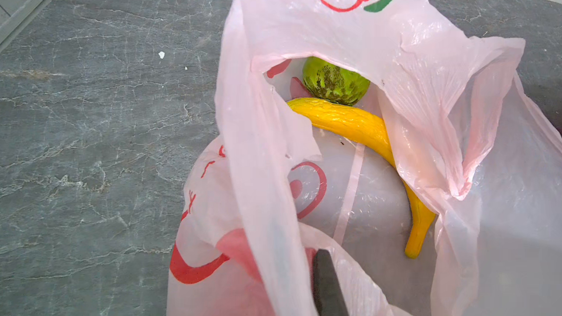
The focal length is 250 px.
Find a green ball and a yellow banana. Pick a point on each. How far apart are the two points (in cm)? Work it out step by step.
Green ball: pixel (333, 83), depth ≈ 25.1 cm
Yellow banana: pixel (353, 123), depth ≈ 26.5 cm
Difference across the image ≈ 4.4 cm
Depth difference = 26.5 - 25.1 = 1.4 cm
Total distance = sqrt(difference across the image^2 + depth difference^2) = sqrt(4.4^2 + 1.4^2) = 4.6 cm
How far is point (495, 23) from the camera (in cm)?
44.5
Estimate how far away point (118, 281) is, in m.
0.189
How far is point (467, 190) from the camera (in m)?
0.206
